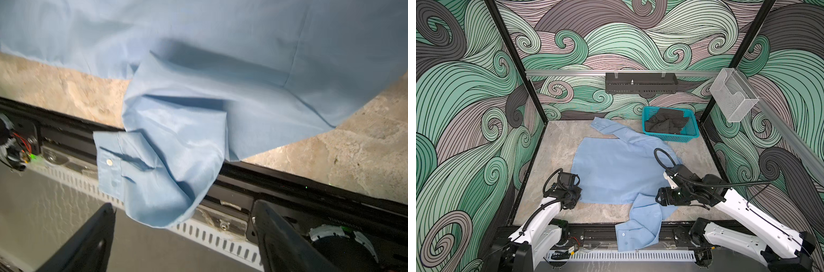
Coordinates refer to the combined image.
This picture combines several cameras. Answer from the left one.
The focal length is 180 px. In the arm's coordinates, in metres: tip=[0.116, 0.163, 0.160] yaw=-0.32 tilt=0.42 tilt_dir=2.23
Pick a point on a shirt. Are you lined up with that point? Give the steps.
Shirt: at (170, 22)
Where the gripper would land: (216, 134)
Gap right in the image ≈ -0.069 m
Gap up in the image ≈ 0.118 m
Image right, in the arm's axes = (cos(yaw), sin(yaw)) = (cos(-0.32), sin(-0.32)) = (0.949, -0.315)
Image up, in the arm's axes = (-sin(yaw), cos(yaw)) = (0.315, 0.949)
Move = gap right · image right + gap up · image up = -0.069 · (0.949, -0.315) + 0.118 · (0.315, 0.949) = (-0.028, 0.134) m
Target = tip + move = (0.116, 0.163) + (-0.028, 0.134) = (0.088, 0.297) m
Distance to move = √((-0.028)² + 0.134²) = 0.137 m
Lined up (within 0.02 m)? 0.137 ≥ 0.02, so no
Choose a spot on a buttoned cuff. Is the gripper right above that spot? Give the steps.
Buttoned cuff: at (111, 163)
Where the gripper would land: (216, 134)
Gap right in the image ≈ -0.175 m
Gap up in the image ≈ -0.080 m
Image right, in the arm's axes = (cos(yaw), sin(yaw)) = (cos(-0.32), sin(-0.32)) = (0.949, -0.315)
Image up, in the arm's axes = (-sin(yaw), cos(yaw)) = (0.315, 0.949)
Move = gap right · image right + gap up · image up = -0.175 · (0.949, -0.315) + (-0.080) · (0.315, 0.949) = (-0.191, -0.021) m
Target = tip + move = (0.116, 0.163) + (-0.191, -0.021) = (-0.075, 0.142) m
Distance to move = √((-0.191)² + (-0.021)²) = 0.192 m
Lined up (within 0.02 m)? 0.192 ≥ 0.02, so no
